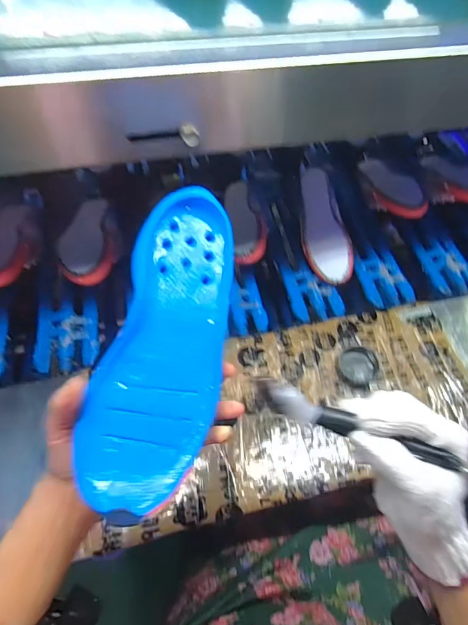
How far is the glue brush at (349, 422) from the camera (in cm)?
29.1
